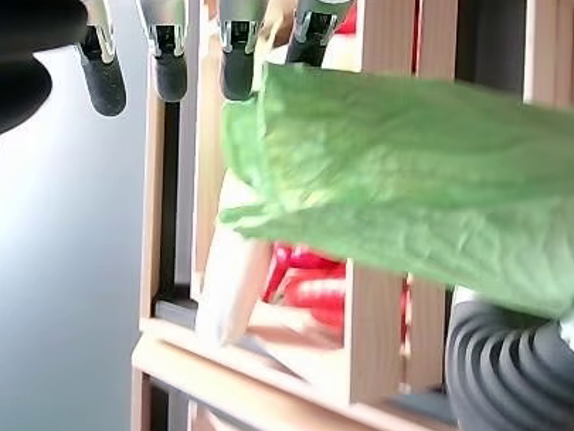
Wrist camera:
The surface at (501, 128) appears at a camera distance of 19.7 centimeters.
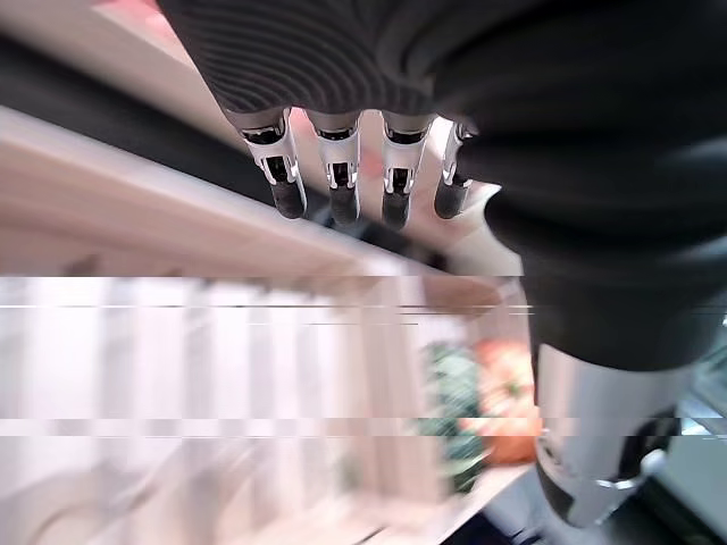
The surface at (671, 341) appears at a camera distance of 8.6 centimeters.
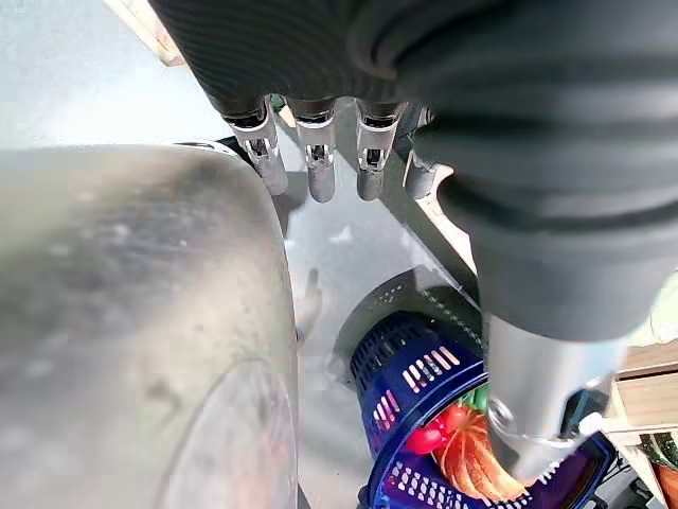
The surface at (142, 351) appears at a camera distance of 10.1 centimeters.
